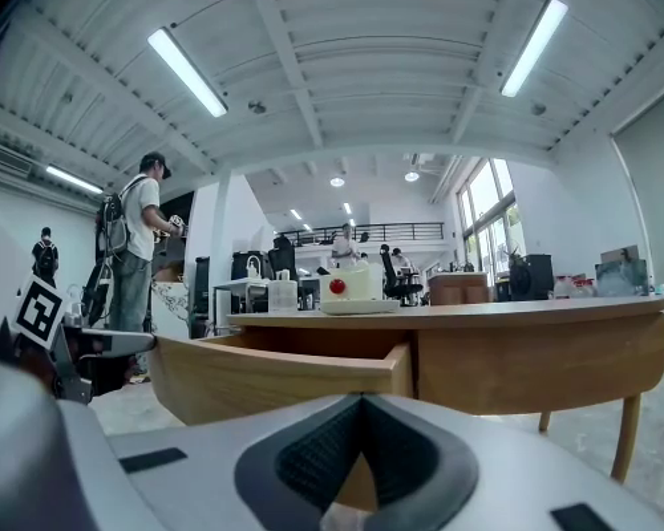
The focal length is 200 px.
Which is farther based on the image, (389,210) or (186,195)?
(389,210)

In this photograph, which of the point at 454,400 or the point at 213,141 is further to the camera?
the point at 213,141

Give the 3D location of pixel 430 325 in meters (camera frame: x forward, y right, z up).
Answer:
(0.200, 0.110, -0.067)

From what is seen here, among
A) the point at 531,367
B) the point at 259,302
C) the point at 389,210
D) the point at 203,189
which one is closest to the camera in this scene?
the point at 531,367

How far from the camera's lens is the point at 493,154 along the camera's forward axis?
2352mm

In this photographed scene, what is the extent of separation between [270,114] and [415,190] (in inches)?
194.99

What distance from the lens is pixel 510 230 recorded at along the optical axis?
3.881m

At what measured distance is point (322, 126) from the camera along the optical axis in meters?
2.628

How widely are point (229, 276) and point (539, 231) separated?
17.982 ft

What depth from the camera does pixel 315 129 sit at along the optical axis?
8.118ft

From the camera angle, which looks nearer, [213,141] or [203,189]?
[213,141]

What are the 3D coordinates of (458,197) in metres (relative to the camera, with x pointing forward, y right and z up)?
(5.748, 4.093, 2.381)

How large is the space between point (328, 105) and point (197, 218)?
285.1 cm

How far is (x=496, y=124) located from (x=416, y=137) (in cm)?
123.6

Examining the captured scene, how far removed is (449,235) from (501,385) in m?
6.619

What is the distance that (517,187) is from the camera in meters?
3.164

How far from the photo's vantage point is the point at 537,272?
7.160 feet

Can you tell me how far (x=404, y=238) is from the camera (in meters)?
6.021

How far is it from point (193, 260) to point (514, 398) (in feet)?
13.379

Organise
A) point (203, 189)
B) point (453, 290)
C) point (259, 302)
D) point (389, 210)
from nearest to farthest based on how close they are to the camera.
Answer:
point (453, 290) < point (259, 302) < point (203, 189) < point (389, 210)

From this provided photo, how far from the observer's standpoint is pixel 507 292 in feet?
9.553

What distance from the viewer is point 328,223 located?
6.571 meters

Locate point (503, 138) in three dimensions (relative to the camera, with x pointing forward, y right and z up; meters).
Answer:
(2.260, 2.603, 2.132)
